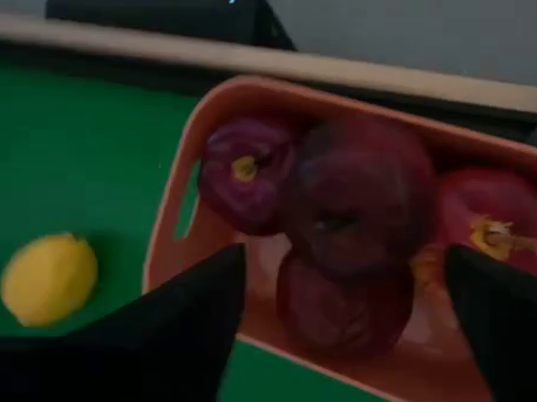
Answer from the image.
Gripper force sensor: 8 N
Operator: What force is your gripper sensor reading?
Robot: 8 N
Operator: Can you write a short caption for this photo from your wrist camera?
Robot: Dark red fruit in a basket
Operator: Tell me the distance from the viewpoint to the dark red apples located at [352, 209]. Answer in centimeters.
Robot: Estimated at 15.6 cm.
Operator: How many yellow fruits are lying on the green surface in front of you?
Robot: Just one
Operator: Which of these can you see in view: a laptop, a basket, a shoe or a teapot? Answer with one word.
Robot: Basket
